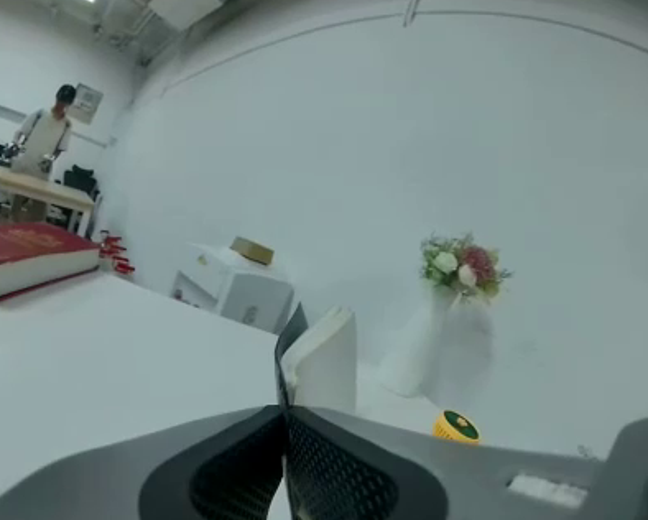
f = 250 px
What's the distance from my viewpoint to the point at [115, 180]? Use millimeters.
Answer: Approx. 2564 millimeters
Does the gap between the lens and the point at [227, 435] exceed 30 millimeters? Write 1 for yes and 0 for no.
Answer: 1
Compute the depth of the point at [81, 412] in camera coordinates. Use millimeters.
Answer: Approx. 122 millimeters
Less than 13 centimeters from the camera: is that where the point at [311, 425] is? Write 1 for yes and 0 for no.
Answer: 1
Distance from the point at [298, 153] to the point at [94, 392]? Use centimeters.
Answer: Approx. 107.2 centimeters
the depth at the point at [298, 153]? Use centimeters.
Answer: Approx. 104.3 centimeters
